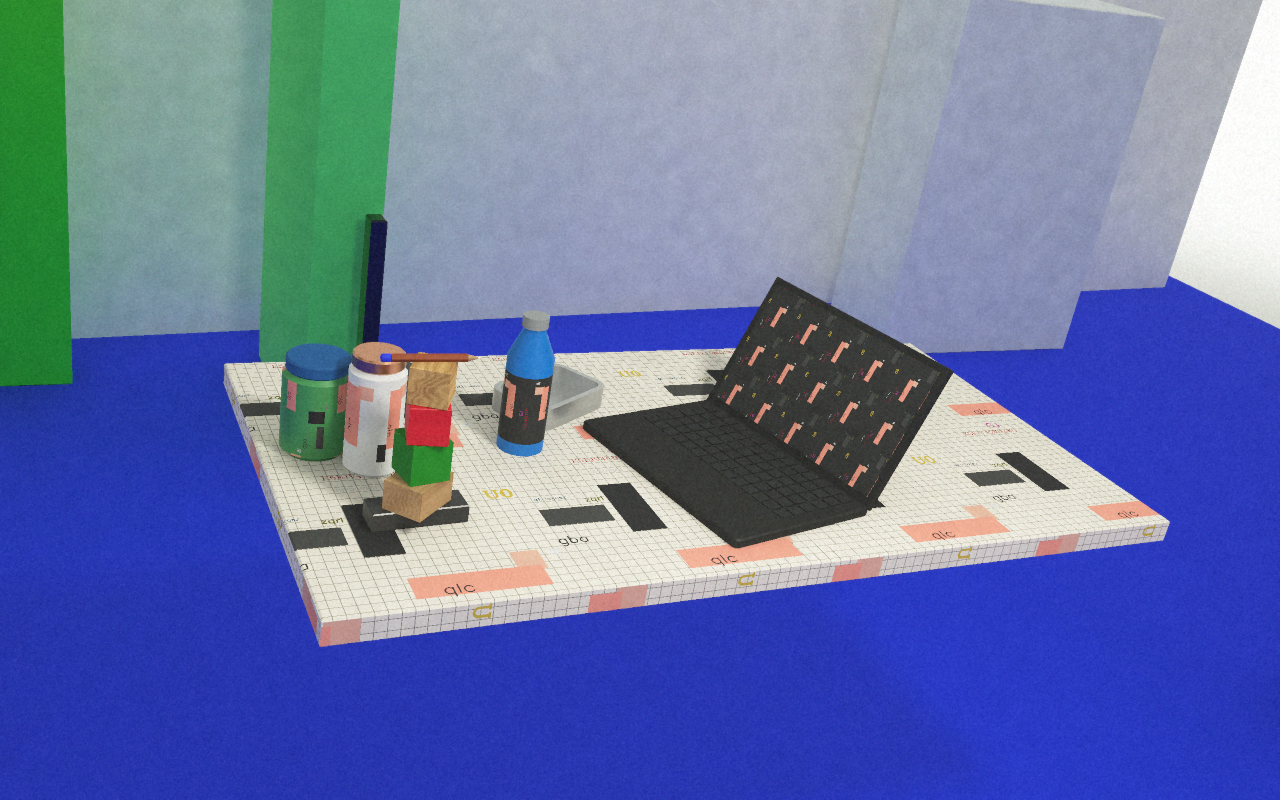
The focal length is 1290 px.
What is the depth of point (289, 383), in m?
1.365
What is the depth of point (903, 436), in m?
1.477
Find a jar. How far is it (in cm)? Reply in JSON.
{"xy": [373, 409], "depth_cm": 134.8}
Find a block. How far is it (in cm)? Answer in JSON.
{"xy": [427, 426], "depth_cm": 125.7}
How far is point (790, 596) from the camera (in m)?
2.954
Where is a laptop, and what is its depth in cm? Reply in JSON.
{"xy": [785, 424], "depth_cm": 159.3}
